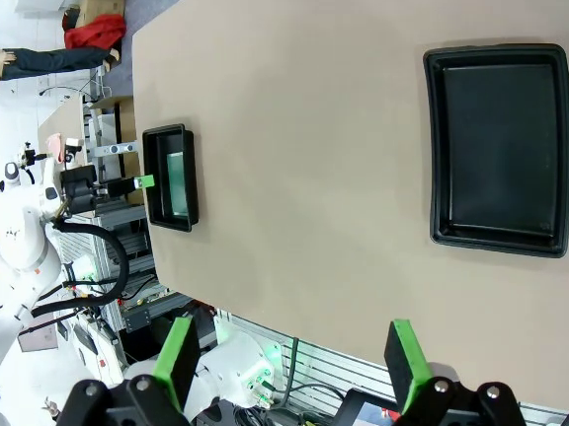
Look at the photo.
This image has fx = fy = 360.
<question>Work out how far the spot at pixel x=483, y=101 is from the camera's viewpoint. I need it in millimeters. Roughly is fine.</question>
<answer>About 295 mm</answer>
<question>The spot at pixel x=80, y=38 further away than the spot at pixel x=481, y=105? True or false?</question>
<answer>True</answer>
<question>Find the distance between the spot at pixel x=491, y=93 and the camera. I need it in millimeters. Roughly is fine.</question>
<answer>About 288 mm</answer>
